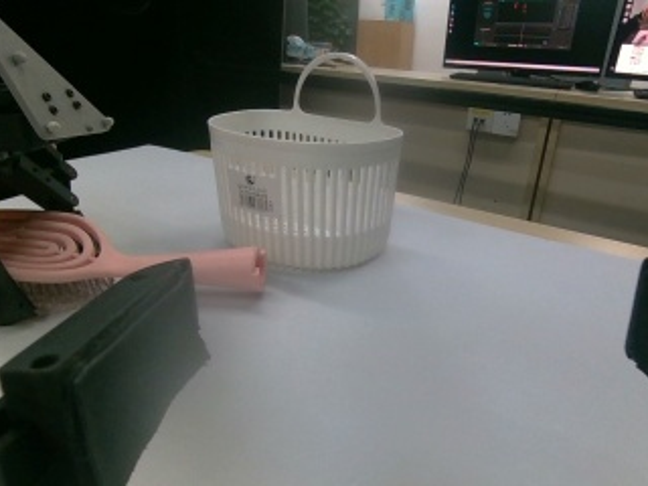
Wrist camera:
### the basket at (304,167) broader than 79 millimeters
yes

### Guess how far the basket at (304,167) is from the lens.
11.8 inches or so.

